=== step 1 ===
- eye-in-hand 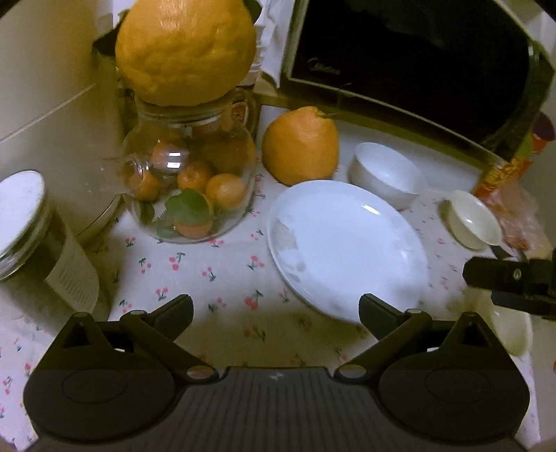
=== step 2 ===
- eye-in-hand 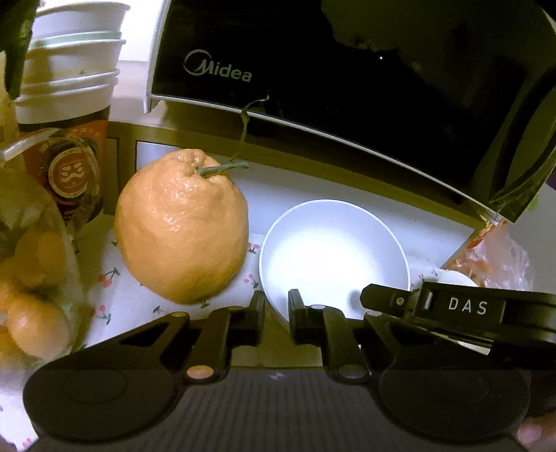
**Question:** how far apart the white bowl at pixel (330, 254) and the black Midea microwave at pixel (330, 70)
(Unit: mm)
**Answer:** 140 mm or so.

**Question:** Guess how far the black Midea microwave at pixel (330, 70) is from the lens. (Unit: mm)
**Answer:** Estimated at 120 mm.

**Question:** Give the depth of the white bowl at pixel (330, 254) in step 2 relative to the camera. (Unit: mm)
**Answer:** About 209 mm.

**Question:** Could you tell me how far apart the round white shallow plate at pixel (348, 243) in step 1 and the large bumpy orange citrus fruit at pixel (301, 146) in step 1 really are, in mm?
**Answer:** About 113 mm, straight-line.

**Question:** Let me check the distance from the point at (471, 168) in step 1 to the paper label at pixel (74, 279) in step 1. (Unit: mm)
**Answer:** About 592 mm apart.

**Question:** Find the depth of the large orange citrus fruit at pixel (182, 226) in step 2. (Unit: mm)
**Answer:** It's about 123 mm away.

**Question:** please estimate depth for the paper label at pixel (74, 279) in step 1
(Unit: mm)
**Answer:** Roughly 122 mm from the viewpoint.

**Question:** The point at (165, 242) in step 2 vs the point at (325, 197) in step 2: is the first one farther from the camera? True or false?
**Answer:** False

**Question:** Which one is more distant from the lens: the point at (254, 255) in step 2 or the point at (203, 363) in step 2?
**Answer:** The point at (254, 255) in step 2 sits farther back.

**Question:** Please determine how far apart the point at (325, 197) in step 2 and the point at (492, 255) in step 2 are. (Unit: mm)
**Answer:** About 464 mm, straight-line.

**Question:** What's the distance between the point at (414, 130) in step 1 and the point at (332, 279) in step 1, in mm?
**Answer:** Just about 289 mm.

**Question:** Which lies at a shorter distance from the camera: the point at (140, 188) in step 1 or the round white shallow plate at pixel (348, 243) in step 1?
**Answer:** The point at (140, 188) in step 1 is closer to the camera.

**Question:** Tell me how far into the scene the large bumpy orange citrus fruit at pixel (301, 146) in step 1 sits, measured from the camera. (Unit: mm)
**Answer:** I'd estimate 259 mm.

